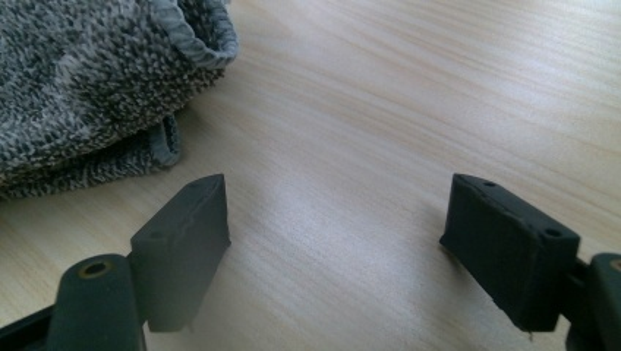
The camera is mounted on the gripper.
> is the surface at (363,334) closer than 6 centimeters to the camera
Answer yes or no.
no
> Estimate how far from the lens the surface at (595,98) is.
13.5 centimeters
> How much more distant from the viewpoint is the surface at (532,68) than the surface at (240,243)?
4.0 centimeters
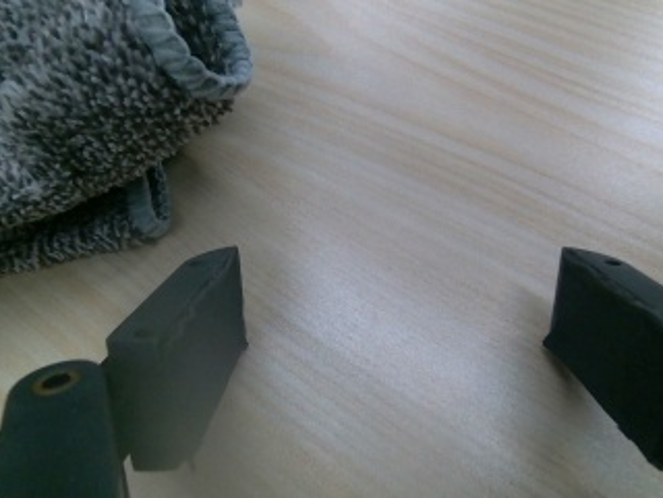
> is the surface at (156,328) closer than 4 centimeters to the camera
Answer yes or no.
no
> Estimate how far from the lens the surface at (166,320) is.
6.6 centimeters
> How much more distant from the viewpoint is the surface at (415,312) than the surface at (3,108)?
2.9 centimeters
